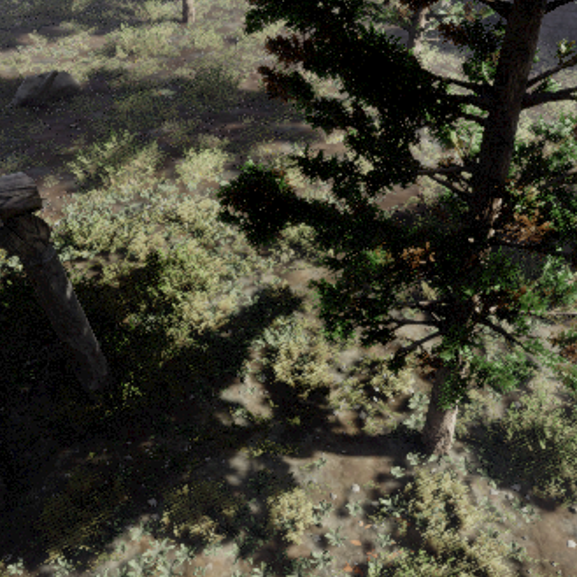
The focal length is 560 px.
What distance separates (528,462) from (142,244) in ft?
24.9

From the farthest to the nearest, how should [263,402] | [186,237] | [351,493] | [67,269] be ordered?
[186,237]
[67,269]
[263,402]
[351,493]

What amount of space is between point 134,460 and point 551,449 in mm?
5636

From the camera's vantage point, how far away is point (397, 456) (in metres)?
7.51

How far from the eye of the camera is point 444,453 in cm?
745

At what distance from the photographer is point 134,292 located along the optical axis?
980cm

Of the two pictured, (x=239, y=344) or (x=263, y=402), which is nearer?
(x=263, y=402)

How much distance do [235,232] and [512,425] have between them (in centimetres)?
623

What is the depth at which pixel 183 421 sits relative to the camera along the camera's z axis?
7.77 metres

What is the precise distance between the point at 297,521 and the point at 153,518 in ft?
5.77

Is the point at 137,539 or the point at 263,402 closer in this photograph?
the point at 137,539

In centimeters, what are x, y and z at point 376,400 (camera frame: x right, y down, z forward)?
(128, 167, 809)

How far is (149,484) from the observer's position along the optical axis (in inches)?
275

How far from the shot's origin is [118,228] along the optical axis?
11.3 meters

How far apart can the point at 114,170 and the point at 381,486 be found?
9.16 meters

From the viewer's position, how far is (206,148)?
13143 millimetres

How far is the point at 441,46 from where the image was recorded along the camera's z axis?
63.3 ft

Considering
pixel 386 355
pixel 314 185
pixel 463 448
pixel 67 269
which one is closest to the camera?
pixel 463 448

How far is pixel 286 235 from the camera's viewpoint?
11382 mm

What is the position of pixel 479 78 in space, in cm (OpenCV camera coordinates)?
(196, -213, 605)

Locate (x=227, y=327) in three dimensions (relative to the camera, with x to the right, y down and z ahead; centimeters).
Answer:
(-103, 68, 930)

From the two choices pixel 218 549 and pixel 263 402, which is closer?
pixel 218 549

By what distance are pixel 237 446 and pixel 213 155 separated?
834 cm
